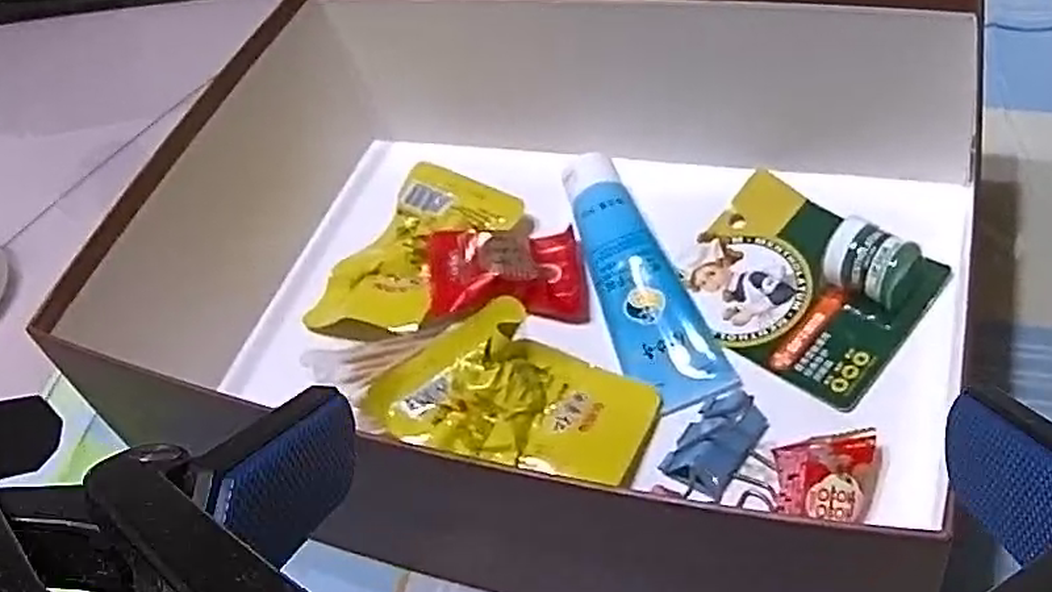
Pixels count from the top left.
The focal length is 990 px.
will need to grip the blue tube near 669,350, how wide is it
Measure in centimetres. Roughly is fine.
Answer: 4cm
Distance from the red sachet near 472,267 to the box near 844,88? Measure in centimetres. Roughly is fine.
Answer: 20cm
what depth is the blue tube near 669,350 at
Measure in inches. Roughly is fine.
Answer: 17in
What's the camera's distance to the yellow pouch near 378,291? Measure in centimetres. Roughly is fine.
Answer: 47cm
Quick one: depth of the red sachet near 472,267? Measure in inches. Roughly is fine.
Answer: 18in
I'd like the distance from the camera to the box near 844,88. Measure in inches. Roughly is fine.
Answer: 18in
